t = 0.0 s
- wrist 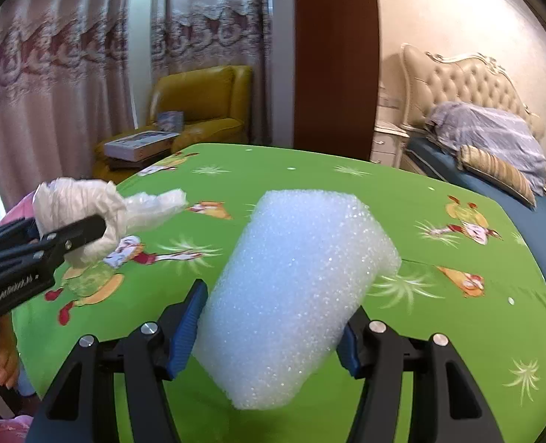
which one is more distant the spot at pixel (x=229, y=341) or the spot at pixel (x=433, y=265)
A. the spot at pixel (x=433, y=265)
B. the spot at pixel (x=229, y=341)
A
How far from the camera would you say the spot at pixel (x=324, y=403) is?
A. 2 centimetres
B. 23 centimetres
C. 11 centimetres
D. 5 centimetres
C
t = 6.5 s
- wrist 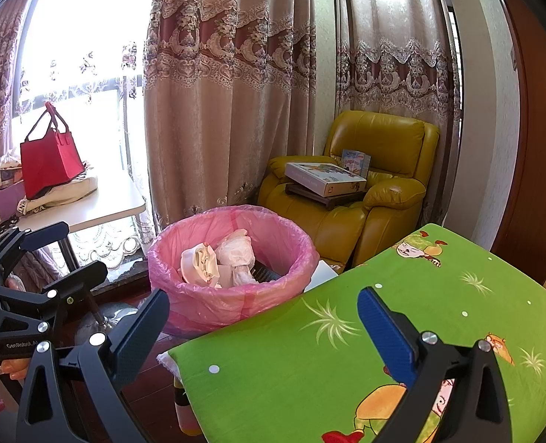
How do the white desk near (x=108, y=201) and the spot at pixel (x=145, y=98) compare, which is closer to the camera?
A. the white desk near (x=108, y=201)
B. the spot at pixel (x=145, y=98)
A
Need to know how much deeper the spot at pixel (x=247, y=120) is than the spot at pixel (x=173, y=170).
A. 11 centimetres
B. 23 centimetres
B
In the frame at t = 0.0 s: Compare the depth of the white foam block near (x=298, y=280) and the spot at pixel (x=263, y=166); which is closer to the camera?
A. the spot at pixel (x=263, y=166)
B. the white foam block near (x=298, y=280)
B
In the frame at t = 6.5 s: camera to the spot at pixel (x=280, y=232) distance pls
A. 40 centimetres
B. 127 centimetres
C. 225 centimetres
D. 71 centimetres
A
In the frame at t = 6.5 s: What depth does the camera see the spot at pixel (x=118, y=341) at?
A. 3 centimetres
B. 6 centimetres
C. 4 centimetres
B
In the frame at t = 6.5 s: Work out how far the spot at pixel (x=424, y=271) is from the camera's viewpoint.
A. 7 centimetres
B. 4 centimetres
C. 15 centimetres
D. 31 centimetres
D
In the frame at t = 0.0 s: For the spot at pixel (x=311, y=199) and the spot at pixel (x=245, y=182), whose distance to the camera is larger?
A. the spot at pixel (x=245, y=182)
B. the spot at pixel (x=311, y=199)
A
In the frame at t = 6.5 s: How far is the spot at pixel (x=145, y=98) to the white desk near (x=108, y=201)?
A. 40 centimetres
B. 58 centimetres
B
